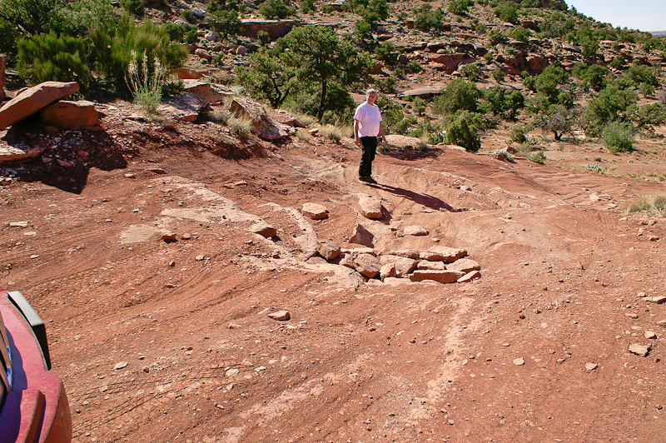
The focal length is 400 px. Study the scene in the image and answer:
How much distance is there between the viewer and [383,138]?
7.34 meters

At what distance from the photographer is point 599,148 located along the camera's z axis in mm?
18109

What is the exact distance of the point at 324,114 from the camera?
1438cm

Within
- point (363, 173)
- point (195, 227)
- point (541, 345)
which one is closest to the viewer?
point (541, 345)

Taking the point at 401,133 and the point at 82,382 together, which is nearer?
the point at 82,382

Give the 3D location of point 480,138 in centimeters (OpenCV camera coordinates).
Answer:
(747, -419, 2017)

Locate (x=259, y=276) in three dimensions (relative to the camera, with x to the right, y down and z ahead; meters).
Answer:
(-0.72, 0.54, 3.89)

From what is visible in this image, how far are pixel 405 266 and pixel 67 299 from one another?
10.3ft

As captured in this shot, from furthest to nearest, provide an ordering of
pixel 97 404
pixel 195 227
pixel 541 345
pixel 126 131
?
pixel 126 131
pixel 195 227
pixel 541 345
pixel 97 404

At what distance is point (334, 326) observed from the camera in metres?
3.18

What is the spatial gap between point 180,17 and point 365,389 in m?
44.4

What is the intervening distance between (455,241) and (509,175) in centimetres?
471

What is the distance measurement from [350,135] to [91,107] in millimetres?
6712

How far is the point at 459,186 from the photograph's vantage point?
26.4 feet

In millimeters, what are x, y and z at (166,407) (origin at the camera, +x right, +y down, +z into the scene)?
(-892, 1000, 2145)

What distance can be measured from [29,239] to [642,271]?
19.0ft

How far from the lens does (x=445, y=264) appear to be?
4480mm

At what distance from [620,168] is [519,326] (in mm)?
13192

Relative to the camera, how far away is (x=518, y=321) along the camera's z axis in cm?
302

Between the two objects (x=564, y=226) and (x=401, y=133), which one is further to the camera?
(x=401, y=133)

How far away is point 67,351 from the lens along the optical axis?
8.71ft

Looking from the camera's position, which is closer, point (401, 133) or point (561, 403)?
point (561, 403)

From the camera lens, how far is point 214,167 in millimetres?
6621
